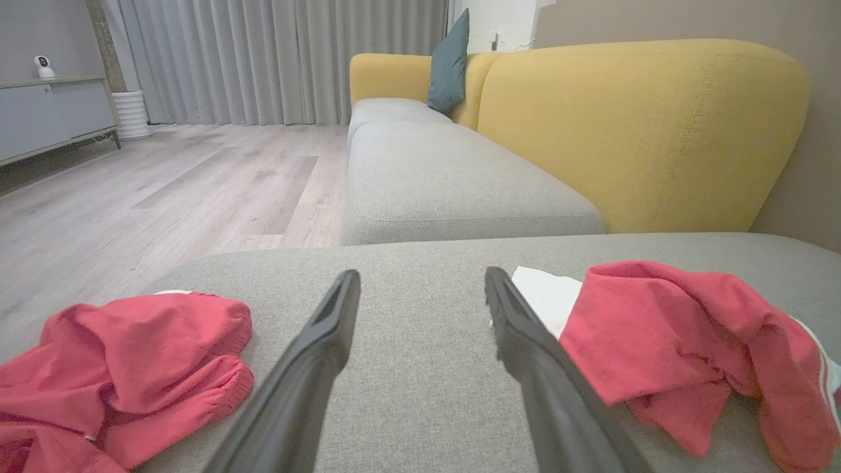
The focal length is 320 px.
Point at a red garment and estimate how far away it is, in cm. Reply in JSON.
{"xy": [675, 337], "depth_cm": 19.7}
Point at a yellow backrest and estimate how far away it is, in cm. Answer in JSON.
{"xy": [658, 122], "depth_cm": 60.5}
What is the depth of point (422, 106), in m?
2.103
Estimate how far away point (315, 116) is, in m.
3.439
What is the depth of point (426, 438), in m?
0.206
